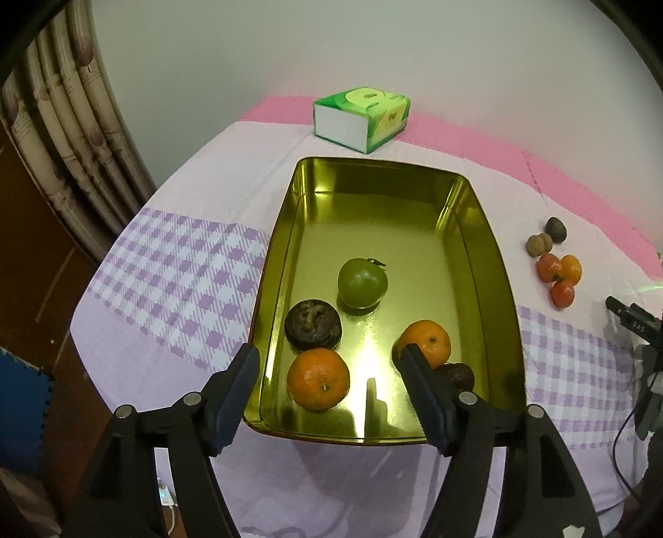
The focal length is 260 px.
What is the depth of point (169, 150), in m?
0.681
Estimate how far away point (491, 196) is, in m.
0.282
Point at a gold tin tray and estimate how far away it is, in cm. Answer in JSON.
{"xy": [419, 219], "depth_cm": 25.0}
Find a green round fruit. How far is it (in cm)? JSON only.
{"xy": [362, 281], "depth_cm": 17.9}
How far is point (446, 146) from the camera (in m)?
0.345
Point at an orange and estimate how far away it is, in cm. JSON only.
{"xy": [318, 376], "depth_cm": 14.0}
